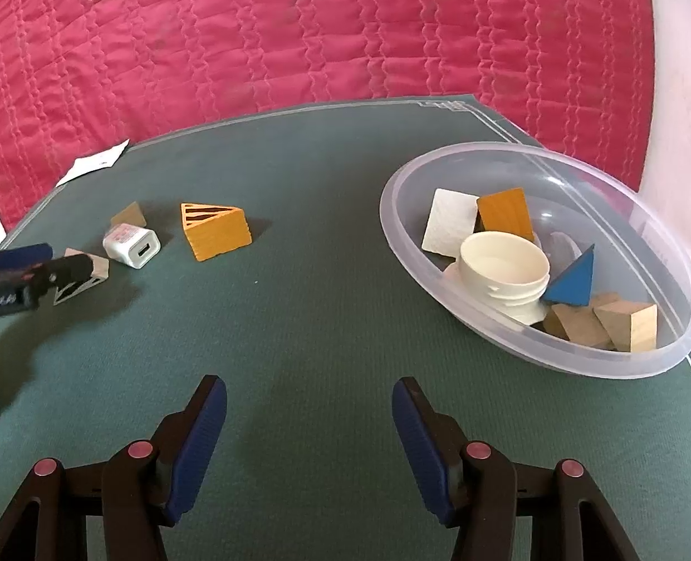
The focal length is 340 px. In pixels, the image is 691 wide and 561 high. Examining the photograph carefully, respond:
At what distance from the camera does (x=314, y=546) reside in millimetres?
97

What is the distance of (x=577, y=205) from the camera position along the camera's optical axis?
244 mm

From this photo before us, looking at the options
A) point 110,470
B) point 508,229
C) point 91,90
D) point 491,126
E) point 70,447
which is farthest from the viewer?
point 91,90

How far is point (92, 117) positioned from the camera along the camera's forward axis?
49.0 cm

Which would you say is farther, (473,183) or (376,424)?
(473,183)

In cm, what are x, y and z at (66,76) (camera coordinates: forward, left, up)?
(42.4, 54.2, 42.7)

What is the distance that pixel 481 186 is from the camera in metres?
0.255

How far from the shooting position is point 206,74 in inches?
19.04

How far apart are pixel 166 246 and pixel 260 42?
1.407 feet

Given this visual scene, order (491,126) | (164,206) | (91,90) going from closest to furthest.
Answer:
(164,206)
(491,126)
(91,90)

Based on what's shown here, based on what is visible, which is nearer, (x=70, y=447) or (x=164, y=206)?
(x=70, y=447)

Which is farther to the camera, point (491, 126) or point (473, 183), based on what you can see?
point (491, 126)

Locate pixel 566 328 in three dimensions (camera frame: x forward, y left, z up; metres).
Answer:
(0.138, -0.106, -0.021)

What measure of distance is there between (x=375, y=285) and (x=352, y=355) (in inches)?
1.94

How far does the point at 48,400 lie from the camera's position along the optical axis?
5.54 inches

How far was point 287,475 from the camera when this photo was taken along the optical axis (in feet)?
0.391

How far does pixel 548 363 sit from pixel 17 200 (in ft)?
3.451

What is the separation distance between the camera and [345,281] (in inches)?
7.84

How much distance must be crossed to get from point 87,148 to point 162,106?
20.7cm

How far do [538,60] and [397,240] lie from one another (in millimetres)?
586

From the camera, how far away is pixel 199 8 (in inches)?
15.82

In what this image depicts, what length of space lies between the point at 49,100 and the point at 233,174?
0.575 meters

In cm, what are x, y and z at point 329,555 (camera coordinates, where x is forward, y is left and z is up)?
(9.4, 0.3, -9.8)
